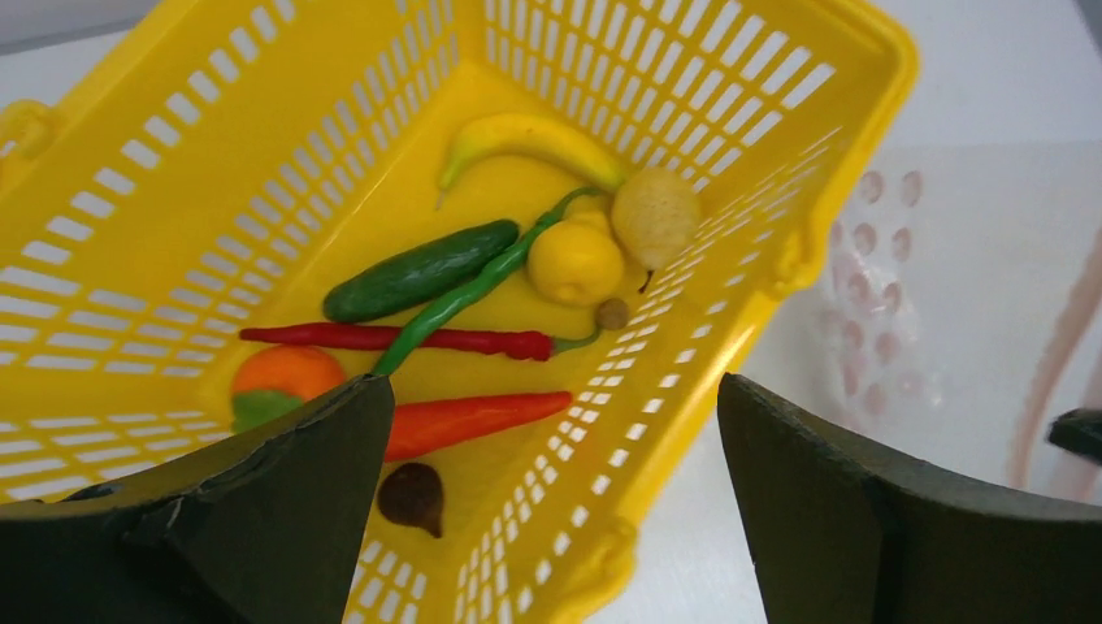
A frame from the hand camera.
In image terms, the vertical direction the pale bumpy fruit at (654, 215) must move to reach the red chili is down.
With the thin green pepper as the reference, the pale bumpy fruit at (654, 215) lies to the right in the picture.
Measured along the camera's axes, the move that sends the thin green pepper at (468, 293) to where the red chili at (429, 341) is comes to 34 millimetres to the left, 38 millimetres down and 13 millimetres forward.
